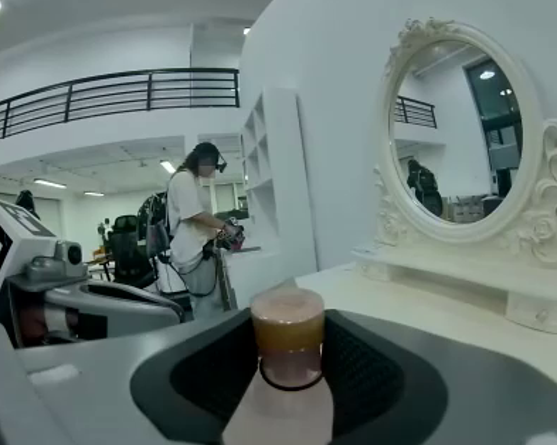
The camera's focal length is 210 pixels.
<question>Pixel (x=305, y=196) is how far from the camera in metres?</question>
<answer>1.43</answer>
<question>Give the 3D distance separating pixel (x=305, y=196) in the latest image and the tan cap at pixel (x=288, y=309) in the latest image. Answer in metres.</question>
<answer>1.36</answer>
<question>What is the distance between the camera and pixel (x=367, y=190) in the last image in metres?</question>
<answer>0.90</answer>
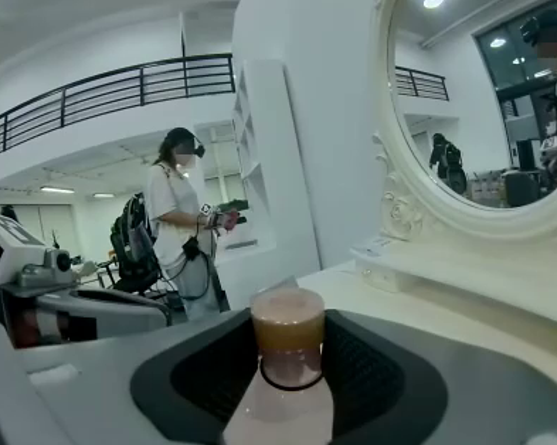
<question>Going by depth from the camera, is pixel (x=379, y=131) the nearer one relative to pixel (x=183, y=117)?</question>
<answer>yes</answer>
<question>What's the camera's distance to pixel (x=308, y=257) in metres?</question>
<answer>1.27</answer>
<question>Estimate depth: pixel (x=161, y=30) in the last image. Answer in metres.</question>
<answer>2.80</answer>
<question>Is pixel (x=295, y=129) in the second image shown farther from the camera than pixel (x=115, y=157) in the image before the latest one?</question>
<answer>no</answer>
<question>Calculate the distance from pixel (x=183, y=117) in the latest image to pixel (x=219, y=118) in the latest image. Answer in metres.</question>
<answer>0.54</answer>
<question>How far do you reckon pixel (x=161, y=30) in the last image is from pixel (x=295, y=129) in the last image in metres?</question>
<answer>3.98</answer>
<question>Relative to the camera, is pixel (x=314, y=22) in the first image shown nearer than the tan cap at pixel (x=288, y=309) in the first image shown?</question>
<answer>no</answer>
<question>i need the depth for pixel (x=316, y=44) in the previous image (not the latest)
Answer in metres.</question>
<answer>1.04</answer>
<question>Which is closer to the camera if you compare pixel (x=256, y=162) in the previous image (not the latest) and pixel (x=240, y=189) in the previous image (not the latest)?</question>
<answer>pixel (x=256, y=162) in the previous image (not the latest)</answer>
